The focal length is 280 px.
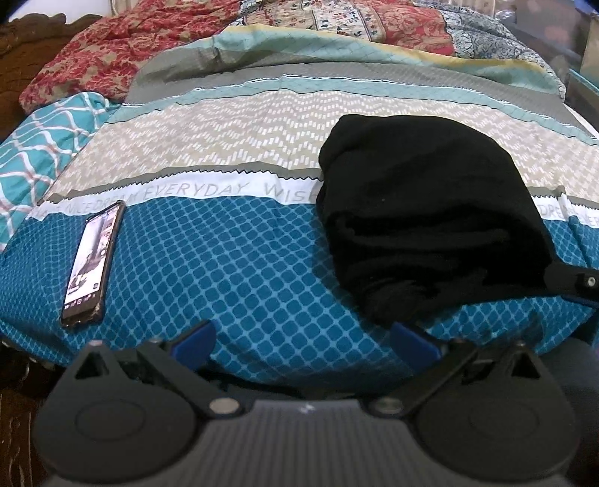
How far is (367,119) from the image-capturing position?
0.826 feet

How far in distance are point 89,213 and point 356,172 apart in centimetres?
36.3

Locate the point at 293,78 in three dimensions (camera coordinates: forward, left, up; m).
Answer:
(0.518, 0.030, 0.392)

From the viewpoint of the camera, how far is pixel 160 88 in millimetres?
575

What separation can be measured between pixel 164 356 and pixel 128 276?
190mm

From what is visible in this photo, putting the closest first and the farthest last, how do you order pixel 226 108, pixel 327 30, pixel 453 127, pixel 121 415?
pixel 121 415
pixel 453 127
pixel 226 108
pixel 327 30

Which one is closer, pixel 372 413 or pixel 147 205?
pixel 372 413

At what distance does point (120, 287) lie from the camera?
0.22m

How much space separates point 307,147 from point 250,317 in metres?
0.24

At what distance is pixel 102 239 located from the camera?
260 millimetres

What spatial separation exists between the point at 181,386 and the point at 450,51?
0.92 meters

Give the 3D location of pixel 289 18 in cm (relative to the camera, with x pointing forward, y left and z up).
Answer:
(55.4, 4.9, 65.4)

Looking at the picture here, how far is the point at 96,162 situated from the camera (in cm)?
39.6

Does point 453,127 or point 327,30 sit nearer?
point 453,127

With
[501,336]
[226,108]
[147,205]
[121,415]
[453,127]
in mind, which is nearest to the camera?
[121,415]

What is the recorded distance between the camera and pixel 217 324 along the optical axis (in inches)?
7.87

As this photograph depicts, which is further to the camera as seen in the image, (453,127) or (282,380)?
(453,127)

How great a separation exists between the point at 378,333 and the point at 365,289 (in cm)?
3.7

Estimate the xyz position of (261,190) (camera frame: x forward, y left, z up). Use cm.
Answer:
(28.9, 4.8, 7.2)

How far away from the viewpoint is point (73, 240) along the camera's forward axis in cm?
27.6

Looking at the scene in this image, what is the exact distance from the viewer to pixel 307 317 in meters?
0.20

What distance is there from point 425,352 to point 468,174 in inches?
6.45

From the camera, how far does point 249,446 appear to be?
0.05 meters
